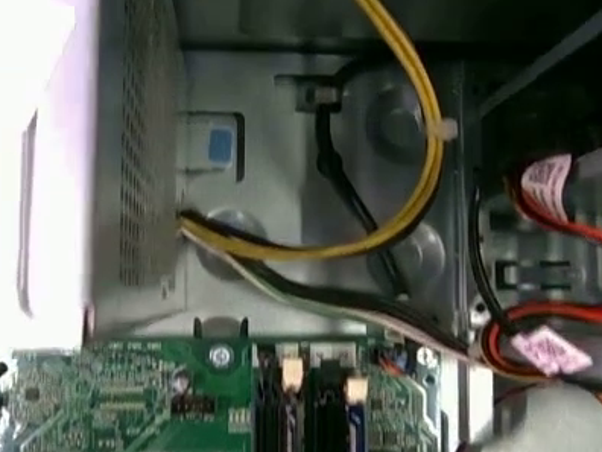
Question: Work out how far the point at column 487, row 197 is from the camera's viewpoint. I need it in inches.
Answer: 8.8 inches.

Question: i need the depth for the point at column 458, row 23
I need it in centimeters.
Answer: 20.8 centimeters.

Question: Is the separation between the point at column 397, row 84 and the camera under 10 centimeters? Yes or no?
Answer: No.

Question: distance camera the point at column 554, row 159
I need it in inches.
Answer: 6.7 inches.

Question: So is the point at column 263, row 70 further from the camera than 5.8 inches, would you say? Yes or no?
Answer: Yes.

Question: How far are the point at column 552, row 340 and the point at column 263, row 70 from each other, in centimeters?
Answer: 14.5 centimeters.

